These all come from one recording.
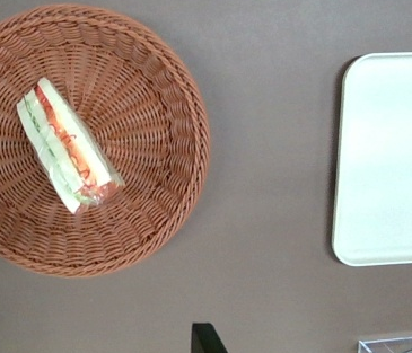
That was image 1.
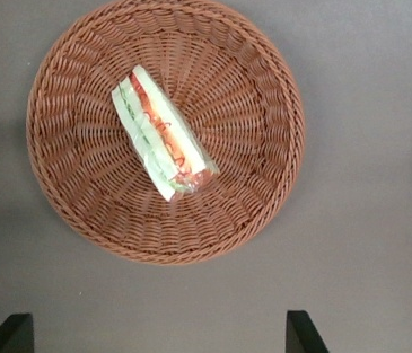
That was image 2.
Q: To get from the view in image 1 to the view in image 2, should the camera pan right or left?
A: left
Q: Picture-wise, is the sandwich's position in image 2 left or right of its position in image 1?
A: right
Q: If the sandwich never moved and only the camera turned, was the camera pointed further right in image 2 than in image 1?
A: no
